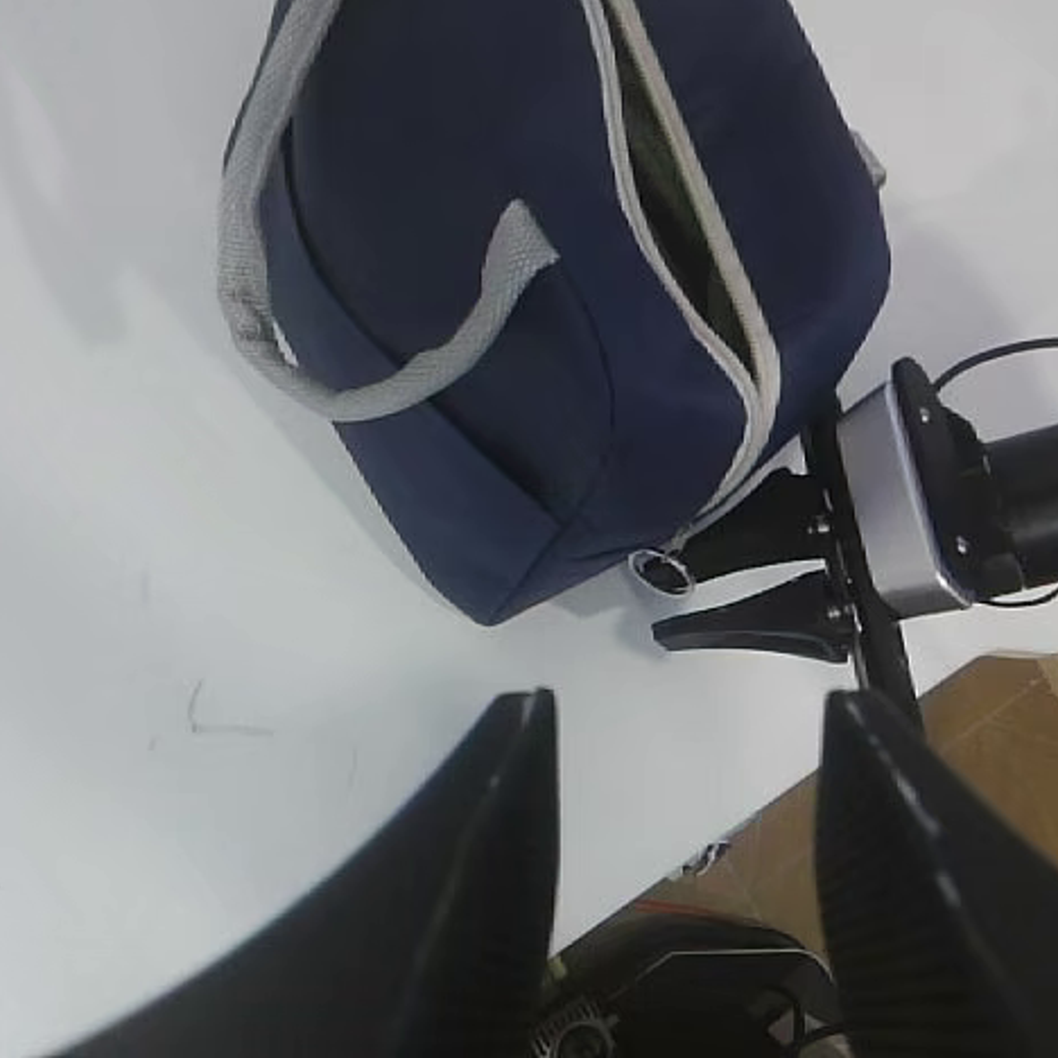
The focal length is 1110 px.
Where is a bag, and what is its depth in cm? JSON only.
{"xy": [552, 220], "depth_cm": 29.1}
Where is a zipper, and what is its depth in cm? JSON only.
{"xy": [744, 351], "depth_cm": 33.3}
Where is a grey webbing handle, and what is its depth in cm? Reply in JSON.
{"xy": [518, 254], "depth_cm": 29.2}
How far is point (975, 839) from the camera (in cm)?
8.6
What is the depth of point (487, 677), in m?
0.47
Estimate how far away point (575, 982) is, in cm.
107.3
